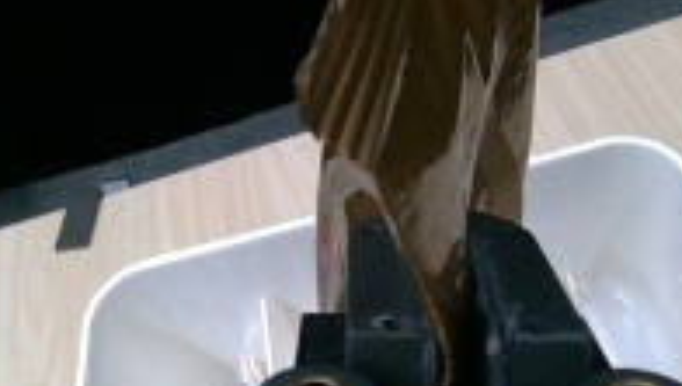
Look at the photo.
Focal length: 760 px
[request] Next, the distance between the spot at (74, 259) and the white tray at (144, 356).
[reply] The distance is about 154 mm.
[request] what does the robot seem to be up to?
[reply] it seems to be picking up or moving a shiny item over some white bins, maybe to sort it.
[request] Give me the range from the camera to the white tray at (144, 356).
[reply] Depth: 316 mm.
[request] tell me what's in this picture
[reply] a dark gripper holds a shiny, brownish-gold wrapper-like item above white containers set against a light wood-look surface, with a black area at the top left.
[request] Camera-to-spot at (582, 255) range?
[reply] Its depth is about 336 mm.
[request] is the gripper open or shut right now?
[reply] it's mostly closed, with its jaws pinched around something.
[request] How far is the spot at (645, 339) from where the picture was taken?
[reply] 327 mm from the camera.
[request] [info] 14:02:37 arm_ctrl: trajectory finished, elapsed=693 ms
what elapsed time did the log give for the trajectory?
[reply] 693 ms
